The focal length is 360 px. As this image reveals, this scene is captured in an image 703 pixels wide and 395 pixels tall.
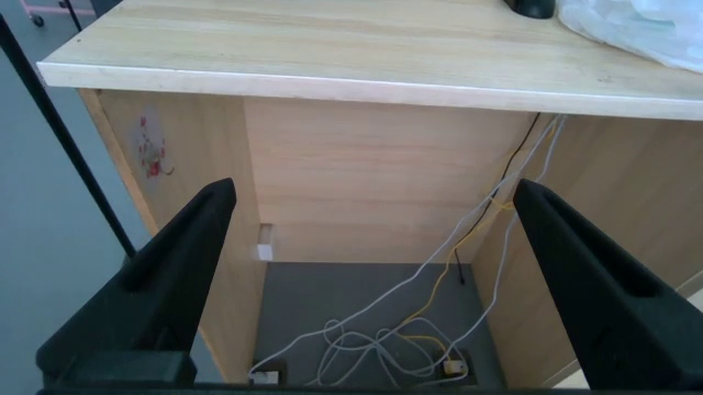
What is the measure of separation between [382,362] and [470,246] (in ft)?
1.539

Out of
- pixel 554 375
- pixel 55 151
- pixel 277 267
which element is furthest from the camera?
pixel 55 151

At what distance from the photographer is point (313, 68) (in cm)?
28.5

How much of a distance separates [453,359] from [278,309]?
21.47 inches

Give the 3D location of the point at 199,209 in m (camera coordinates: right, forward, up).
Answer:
(-0.046, 0.112, 0.000)

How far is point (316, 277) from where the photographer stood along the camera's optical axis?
1.201m

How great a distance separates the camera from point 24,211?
139.9 cm

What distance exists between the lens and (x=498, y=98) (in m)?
0.290

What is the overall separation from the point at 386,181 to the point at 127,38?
2.474ft

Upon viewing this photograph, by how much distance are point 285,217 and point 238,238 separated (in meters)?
0.279

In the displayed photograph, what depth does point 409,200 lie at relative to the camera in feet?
3.439

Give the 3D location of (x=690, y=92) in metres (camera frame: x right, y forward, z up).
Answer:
(0.303, 0.316, 0.103)

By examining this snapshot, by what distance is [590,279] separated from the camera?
0.092 meters

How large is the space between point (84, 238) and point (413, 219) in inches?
47.50

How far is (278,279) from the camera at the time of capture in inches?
46.59

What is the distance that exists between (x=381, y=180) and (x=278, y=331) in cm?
54.3

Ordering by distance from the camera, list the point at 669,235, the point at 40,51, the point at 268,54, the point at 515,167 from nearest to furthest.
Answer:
the point at 268,54
the point at 669,235
the point at 515,167
the point at 40,51

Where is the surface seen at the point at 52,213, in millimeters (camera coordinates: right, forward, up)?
(-1139, 1405, -18)

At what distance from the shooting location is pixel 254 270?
3.256 ft

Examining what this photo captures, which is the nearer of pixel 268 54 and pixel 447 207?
pixel 268 54

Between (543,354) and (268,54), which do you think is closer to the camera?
(268,54)

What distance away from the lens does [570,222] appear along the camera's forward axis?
110 mm

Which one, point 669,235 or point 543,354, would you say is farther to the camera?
point 543,354
